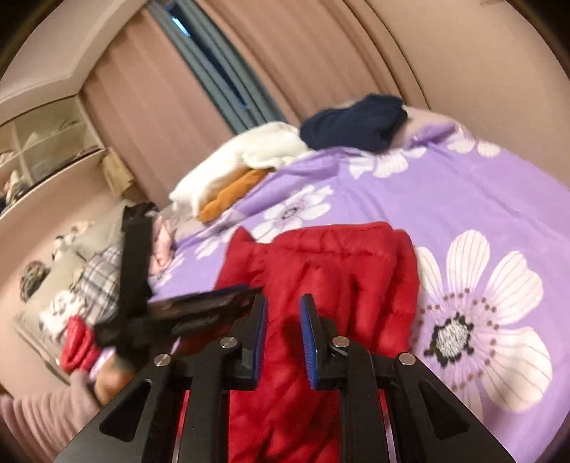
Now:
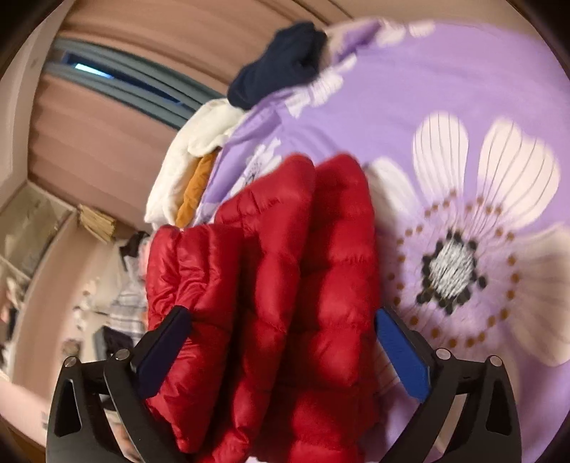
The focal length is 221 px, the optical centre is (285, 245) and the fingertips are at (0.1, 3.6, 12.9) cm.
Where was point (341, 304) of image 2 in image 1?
[391, 342]
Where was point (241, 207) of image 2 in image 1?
[325, 242]
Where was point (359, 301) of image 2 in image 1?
[401, 344]
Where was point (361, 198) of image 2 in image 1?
[413, 271]
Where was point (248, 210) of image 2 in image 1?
[331, 248]
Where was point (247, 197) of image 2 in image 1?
[331, 236]
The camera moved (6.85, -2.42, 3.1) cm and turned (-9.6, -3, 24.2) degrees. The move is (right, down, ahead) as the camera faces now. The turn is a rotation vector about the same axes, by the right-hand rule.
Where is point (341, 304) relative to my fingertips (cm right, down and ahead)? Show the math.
Same point in image 1: (391, 342)
Lens distortion: too large to triangulate
Depth by eye ≈ 11.4 cm
Right of the camera ≈ 3.0 cm
Down from the camera ≈ 3.2 cm
Offset = (right, down, depth) - fingertips = (3.0, 3.2, 11.4) - (0.1, 3.6, 12.9) = (2.9, -0.4, -1.5) cm
Between the fingers? maybe
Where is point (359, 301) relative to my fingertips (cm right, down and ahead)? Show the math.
Same point in image 1: (401, 344)
Lens distortion: too large to triangulate
Depth by eye ≈ 11.0 cm
Right of the camera ≈ 3.9 cm
Down from the camera ≈ 3.0 cm
Offset = (right, down, depth) - fingertips = (3.9, 3.0, 11.0) - (0.1, 3.6, 12.9) = (3.8, -0.6, -1.9) cm
Between the fingers? maybe
